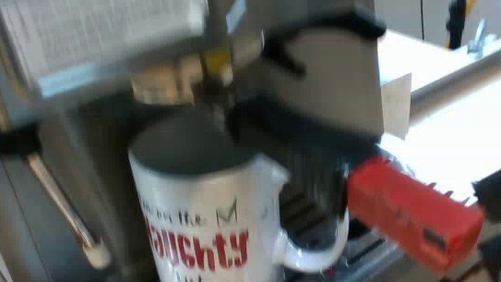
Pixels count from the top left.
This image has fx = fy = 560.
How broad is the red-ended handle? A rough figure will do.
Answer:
Roughly 0.02 meters.
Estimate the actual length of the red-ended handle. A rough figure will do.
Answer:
I'd put the red-ended handle at 0.05 meters.
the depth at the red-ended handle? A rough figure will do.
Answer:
About 0.18 meters from the camera.
